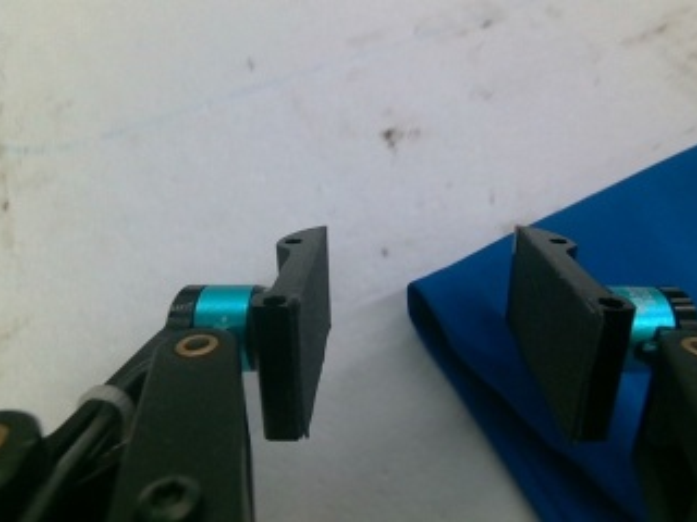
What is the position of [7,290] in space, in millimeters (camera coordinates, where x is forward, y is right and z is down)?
(125, -86, 7)

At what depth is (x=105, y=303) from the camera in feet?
0.41

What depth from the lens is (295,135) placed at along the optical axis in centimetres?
15.3

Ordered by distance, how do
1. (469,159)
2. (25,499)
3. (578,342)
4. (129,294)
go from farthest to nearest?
(469,159), (129,294), (578,342), (25,499)

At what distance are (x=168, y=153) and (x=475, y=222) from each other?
96mm

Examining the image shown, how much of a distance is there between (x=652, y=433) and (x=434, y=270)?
0.07m

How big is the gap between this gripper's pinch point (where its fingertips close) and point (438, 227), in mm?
30

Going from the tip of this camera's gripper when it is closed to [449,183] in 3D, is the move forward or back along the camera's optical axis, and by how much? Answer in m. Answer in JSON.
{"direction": "forward", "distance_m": 0.035}

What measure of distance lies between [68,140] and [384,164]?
97mm

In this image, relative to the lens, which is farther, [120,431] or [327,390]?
[327,390]

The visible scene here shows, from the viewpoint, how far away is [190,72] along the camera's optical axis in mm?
167

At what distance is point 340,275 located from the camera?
0.422 ft

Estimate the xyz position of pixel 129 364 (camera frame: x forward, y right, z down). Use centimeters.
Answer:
(7.6, -3.4, 1.6)

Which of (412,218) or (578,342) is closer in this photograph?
(578,342)

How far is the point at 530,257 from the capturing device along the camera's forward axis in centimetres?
9.4

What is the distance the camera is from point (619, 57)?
17.9 centimetres

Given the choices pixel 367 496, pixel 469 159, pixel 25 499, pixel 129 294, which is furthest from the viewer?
pixel 469 159

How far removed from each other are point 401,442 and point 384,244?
0.05 metres

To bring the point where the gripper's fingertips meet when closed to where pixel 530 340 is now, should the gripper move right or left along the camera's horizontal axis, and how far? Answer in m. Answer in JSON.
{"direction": "right", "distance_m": 0.019}

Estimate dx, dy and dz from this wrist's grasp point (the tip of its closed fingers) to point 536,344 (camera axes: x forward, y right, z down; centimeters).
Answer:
(-2.1, 1.9, 1.4)

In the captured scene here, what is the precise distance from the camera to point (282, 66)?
170 millimetres

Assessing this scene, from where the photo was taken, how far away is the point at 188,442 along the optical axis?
0.176 feet

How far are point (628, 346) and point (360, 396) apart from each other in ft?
0.20

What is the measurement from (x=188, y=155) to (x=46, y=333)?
0.06 metres

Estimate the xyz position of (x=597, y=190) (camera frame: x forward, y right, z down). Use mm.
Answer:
(145, 80, -23)

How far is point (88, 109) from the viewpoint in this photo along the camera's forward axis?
157mm
